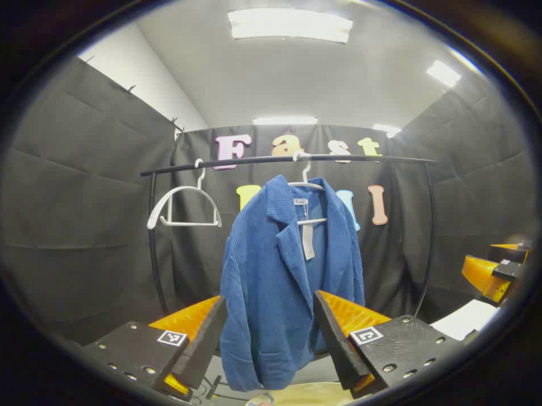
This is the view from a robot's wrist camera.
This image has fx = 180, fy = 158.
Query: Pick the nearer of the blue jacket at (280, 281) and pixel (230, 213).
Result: It looks like the blue jacket at (280, 281) is nearer.
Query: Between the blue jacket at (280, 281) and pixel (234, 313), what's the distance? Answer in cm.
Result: Just about 11.7 cm.
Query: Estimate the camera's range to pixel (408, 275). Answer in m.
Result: 0.938 m, roughly.
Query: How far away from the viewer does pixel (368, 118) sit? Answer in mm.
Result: About 2325 mm.
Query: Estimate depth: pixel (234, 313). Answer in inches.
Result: That's 10.8 in.
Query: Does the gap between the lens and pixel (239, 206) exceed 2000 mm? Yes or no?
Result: no
